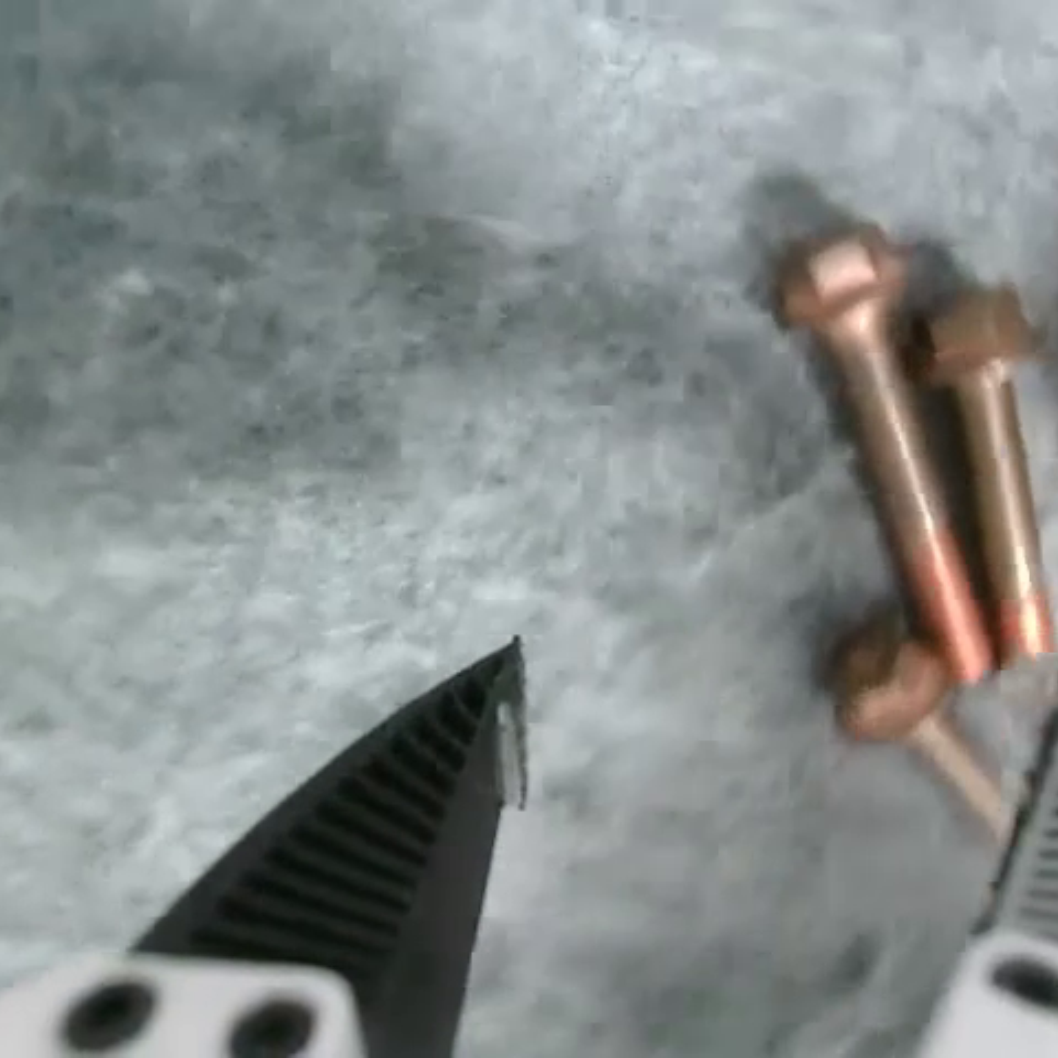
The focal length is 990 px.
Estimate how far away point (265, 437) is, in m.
0.142
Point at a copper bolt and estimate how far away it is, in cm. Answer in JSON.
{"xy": [981, 336], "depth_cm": 14.5}
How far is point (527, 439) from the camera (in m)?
0.149
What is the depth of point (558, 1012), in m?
0.164
